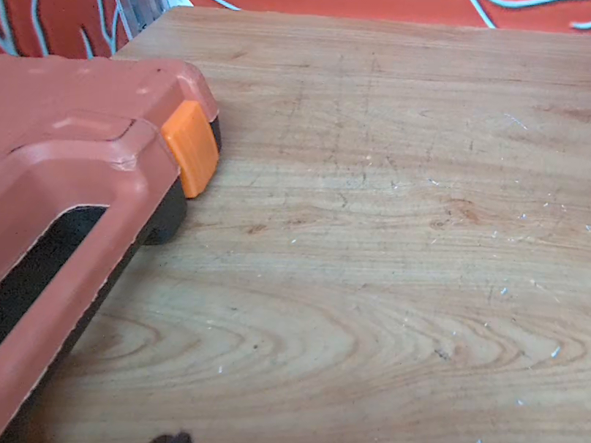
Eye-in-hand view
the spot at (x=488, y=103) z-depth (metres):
0.338
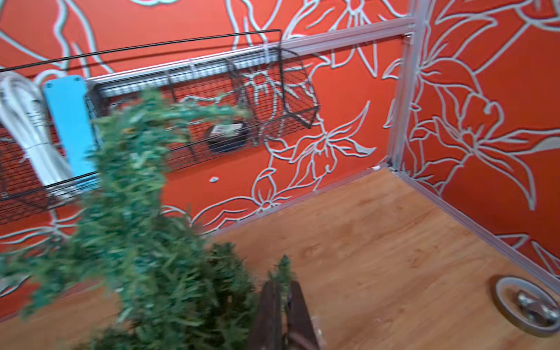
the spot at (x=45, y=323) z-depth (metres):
0.512
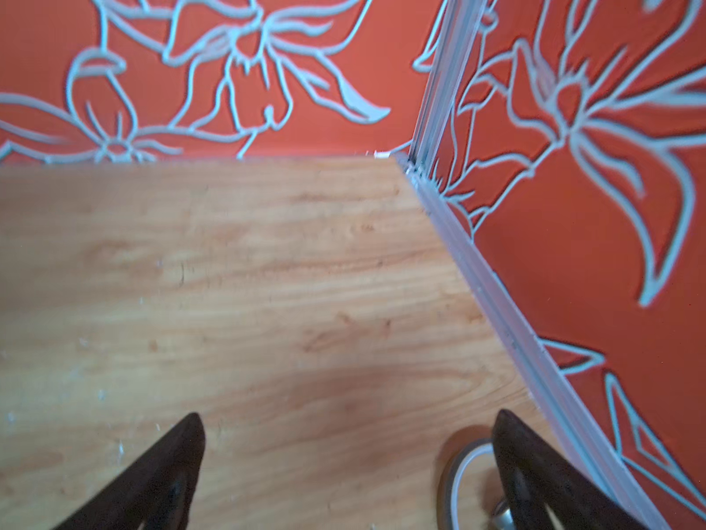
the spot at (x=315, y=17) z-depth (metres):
0.373
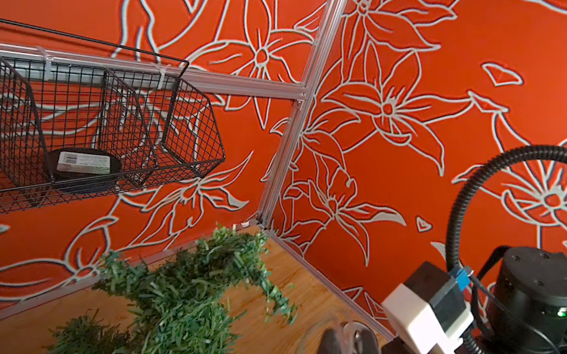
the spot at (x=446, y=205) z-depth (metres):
0.698
